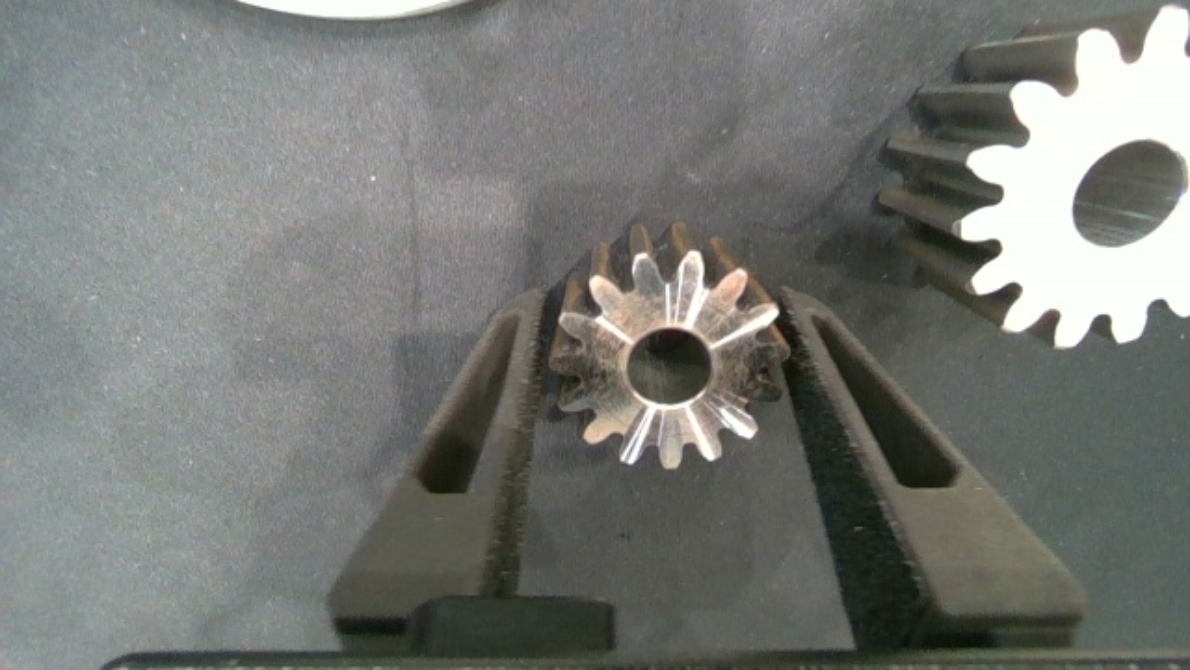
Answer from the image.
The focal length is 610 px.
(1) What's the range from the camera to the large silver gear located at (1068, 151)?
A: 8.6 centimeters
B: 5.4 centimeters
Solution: A
